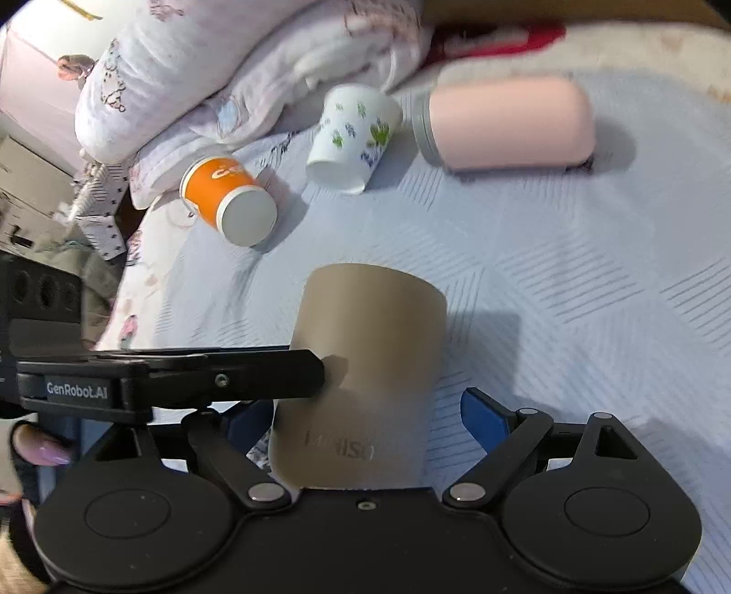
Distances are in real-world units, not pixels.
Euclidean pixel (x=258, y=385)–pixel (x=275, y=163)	340 millimetres
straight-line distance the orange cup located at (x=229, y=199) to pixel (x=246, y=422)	232 millimetres
